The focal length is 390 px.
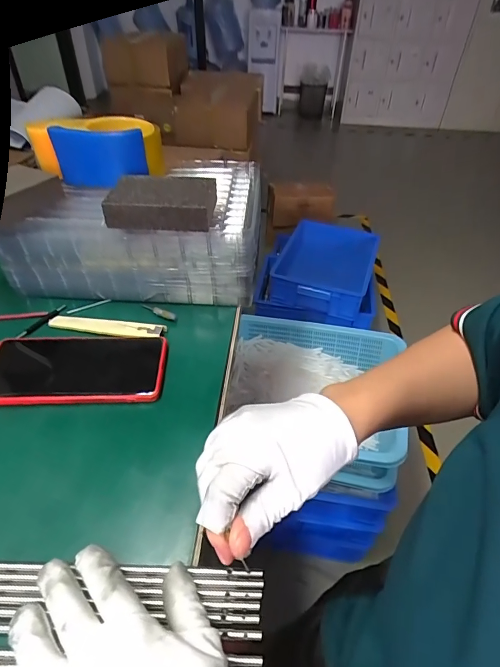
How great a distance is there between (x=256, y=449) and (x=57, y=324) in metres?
0.284

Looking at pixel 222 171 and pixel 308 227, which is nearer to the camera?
pixel 222 171

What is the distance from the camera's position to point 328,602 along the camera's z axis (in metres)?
0.398

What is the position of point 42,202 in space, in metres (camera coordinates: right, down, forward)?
(-0.212, -0.133, 0.402)

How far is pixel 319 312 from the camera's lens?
125.8 centimetres

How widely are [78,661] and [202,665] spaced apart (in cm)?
6.6

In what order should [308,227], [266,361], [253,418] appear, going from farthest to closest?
[308,227]
[266,361]
[253,418]

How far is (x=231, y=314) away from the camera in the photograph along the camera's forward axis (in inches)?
17.67

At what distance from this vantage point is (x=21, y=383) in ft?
1.594

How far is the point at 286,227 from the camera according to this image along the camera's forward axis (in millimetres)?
1757

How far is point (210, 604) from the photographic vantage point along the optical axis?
0.241 metres

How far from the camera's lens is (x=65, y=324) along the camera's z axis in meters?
0.420

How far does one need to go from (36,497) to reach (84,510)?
0.135 ft

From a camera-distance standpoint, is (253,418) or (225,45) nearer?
(253,418)

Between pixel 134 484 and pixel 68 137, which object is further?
pixel 68 137

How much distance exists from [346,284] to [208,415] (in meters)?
1.289

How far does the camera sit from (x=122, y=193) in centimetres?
37.7

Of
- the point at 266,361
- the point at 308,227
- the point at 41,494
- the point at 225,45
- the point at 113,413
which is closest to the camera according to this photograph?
the point at 41,494

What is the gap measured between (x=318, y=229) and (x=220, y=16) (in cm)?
157.0

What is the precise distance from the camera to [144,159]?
1.426 feet

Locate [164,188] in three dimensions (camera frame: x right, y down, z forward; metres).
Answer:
(-0.083, -0.141, 0.383)

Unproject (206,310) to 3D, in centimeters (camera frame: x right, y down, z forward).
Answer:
(-4.9, -2.7, 44.9)

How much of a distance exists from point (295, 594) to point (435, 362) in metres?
0.755
